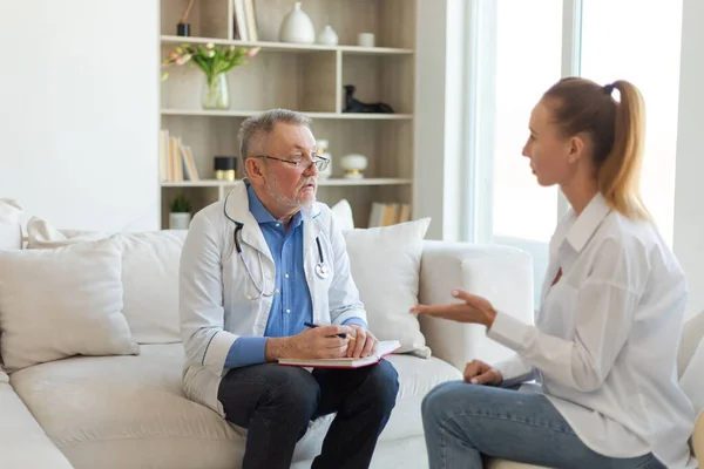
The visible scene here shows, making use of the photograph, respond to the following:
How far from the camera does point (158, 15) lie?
163 inches

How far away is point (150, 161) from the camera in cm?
408

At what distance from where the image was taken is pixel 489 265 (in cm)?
303

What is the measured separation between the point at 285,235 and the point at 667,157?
156 centimetres

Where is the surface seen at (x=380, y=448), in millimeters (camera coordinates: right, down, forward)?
(86, 639, 2713)

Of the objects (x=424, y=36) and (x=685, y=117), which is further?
(x=424, y=36)

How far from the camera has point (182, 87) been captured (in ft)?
15.3

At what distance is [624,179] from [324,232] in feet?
3.45

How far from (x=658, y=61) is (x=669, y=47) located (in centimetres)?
7

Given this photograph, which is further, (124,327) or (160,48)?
(160,48)

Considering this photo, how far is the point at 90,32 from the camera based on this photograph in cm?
390

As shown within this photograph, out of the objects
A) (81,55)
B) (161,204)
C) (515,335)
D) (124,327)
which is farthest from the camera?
(161,204)

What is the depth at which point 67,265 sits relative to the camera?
279 centimetres

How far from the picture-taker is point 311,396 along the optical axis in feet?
7.52

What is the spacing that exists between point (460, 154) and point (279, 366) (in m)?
2.57

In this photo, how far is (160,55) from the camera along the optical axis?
436 cm

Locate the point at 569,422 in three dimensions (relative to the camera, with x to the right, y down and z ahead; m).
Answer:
(0.44, 0.38, 1.82)

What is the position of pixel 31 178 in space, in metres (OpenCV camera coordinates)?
(-1.35, -0.23, 3.83)

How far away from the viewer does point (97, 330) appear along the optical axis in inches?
109

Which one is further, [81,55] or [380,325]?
[81,55]

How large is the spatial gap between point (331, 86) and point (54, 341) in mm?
2376

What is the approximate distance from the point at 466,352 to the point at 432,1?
231cm

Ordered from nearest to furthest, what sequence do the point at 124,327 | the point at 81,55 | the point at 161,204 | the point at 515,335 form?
the point at 515,335 → the point at 124,327 → the point at 81,55 → the point at 161,204
